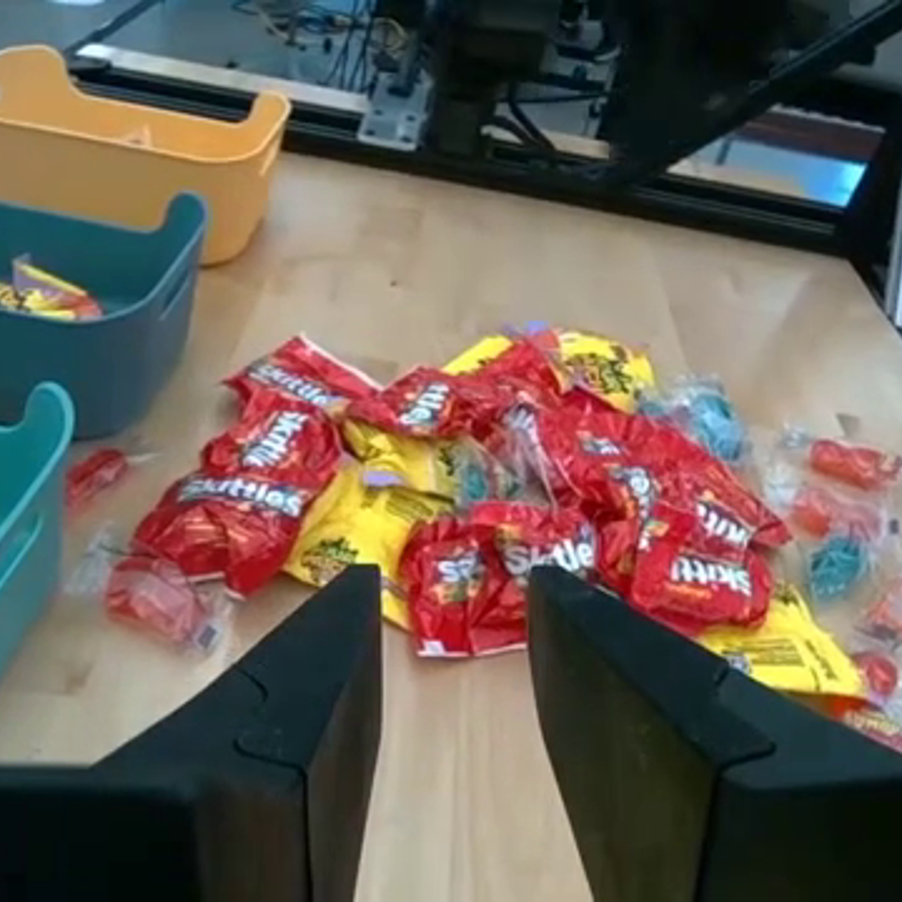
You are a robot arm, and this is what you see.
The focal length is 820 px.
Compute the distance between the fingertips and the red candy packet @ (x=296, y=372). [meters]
0.348

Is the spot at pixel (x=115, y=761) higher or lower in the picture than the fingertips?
lower

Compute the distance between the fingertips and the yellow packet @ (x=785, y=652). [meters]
0.280

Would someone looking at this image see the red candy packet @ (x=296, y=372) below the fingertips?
no

